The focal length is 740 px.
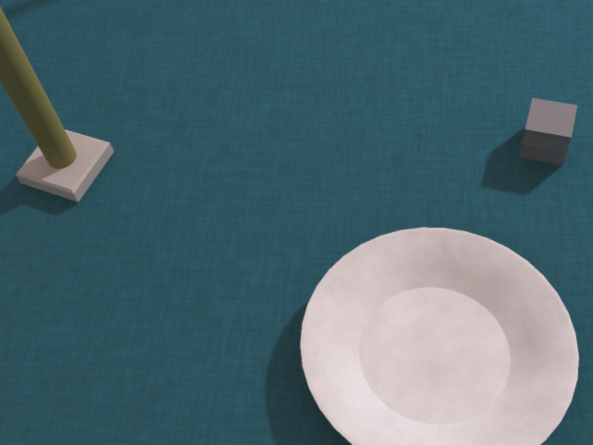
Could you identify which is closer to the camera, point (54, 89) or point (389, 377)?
point (389, 377)

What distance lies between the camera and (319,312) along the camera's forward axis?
48.8 centimetres

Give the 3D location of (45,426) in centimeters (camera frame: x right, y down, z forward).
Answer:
(-16.6, 13.5, 48.0)

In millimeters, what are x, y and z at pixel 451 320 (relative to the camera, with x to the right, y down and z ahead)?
(103, 65, 493)

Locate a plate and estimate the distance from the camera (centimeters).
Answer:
(439, 343), 48.4 centimeters

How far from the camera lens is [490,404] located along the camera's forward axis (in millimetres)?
458

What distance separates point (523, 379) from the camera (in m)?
0.46

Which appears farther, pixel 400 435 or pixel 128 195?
pixel 128 195

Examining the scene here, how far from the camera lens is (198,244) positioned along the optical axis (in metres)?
0.55

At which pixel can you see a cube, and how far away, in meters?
(548, 131), 0.539 meters

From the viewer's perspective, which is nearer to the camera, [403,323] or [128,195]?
[403,323]

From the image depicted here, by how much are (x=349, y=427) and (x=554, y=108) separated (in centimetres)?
28.4

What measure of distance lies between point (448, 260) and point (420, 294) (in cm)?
3.1

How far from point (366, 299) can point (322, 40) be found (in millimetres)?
272

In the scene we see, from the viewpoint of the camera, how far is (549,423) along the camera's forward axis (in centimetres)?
43.1

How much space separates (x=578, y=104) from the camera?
0.59m

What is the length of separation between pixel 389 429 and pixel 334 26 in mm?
380

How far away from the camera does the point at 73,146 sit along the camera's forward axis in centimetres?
60.0

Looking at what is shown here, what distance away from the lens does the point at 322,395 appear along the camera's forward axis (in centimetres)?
45.3
